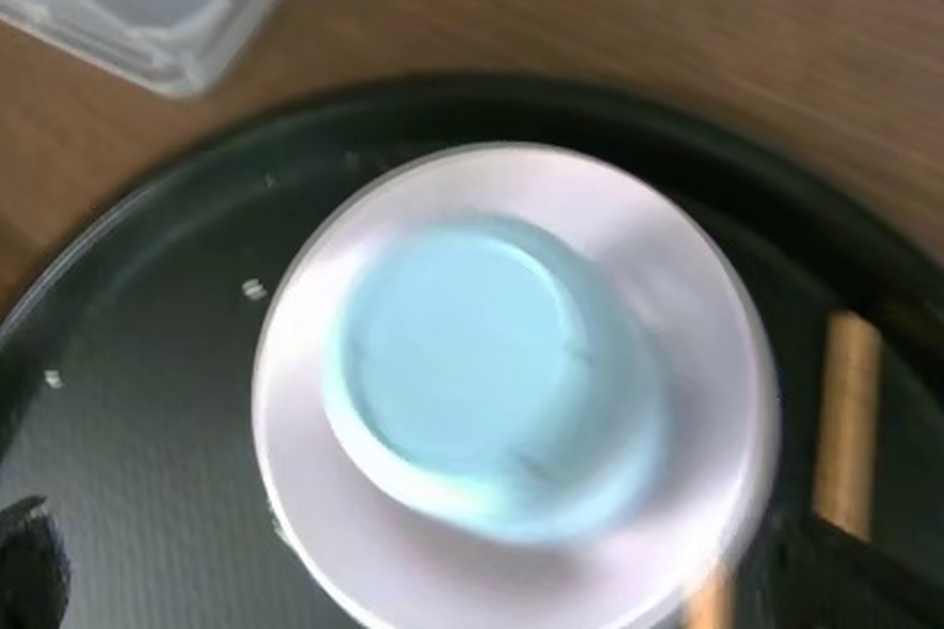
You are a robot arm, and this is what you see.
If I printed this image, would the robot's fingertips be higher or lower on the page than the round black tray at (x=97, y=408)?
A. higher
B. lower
B.
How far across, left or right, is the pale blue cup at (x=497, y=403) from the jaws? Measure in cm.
right: 1.7 centimeters
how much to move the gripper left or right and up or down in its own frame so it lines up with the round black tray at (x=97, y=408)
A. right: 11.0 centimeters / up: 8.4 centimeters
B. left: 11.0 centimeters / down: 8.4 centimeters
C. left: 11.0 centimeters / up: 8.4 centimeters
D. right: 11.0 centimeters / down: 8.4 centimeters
B.
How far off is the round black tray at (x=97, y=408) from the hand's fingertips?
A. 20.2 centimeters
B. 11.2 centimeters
A.
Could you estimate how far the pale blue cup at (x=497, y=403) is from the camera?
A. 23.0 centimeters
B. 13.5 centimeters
B.
